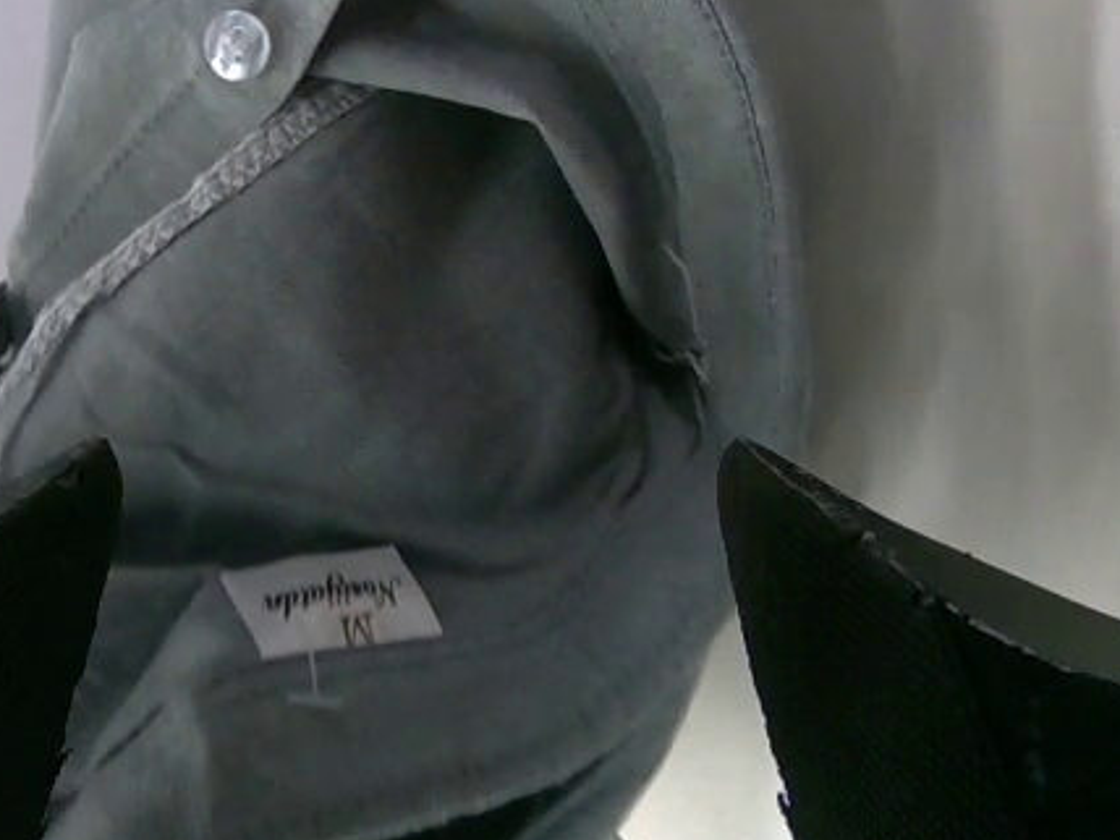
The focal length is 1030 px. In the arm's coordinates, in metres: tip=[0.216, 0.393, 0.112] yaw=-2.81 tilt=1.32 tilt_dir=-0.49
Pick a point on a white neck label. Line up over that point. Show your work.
White neck label: pixel (333, 603)
Spot straight below the gripper: (927, 417)
Gap right in the image ~ -0.012 m
Gap up in the image ~ -0.025 m
Image right, in the arm's axes = (cos(yaw), sin(yaw)) = (cos(-2.81), sin(-2.81)) = (-0.946, -0.326)
Image up, in the arm's axes = (-sin(yaw), cos(yaw)) = (0.326, -0.946)
Move = gap right * image right + gap up * image up = -0.012 * (-0.946, -0.326) + (-0.025) * (0.326, -0.946) = (0.003, 0.028) m
Target = tip + move = (0.216, 0.393) + (0.003, 0.028) = (0.219, 0.421) m
Distance to move = sqrt(0.003**2 + 0.028**2) = 0.028 m
Lined up before moving (within 0.02 m)? 0.028 >= 0.02, so no
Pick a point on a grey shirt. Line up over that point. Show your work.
Grey shirt: pixel (393, 336)
Spot straight below the gripper: (927, 417)
Gap right in the image ~ -0.026 m
Gap up in the image ~ 0.015 m
Image right, in the arm's axes = (cos(yaw), sin(yaw)) = (cos(-2.81), sin(-2.81)) = (-0.946, -0.326)
Image up, in the arm's axes = (-sin(yaw), cos(yaw)) = (0.326, -0.946)
Move = gap right * image right + gap up * image up = -0.026 * (-0.946, -0.326) + 0.015 * (0.326, -0.946) = (0.029, -0.006) m
Target = tip + move = (0.216, 0.393) + (0.029, -0.006) = (0.245, 0.387) m
Distance to move = sqrt(0.029**2 + (-0.006)**2) = 0.030 m
Lined up before moving (within 0.02 m)? 0.030 >= 0.02, so no
